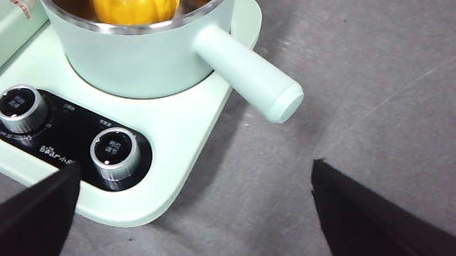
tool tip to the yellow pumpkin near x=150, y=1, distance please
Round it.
About 9 inches straight-line.
